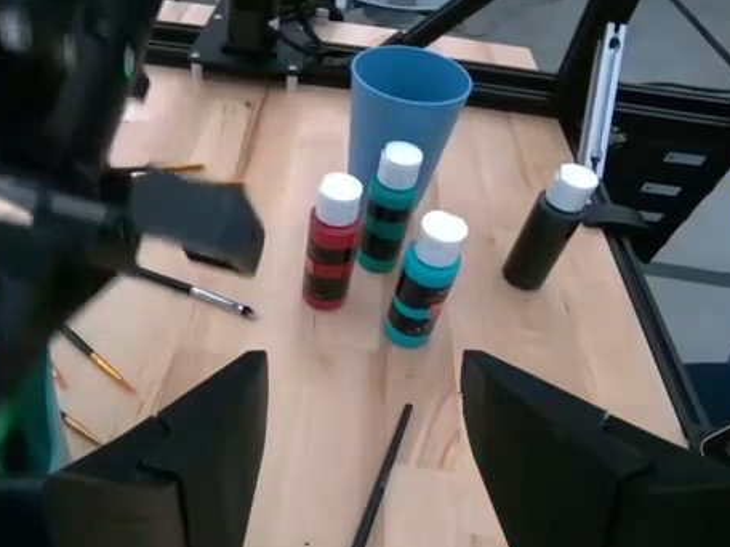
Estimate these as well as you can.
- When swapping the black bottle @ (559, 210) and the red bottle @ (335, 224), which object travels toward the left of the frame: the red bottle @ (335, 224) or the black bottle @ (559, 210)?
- The black bottle.
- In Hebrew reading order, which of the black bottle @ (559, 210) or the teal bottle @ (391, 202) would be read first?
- The black bottle.
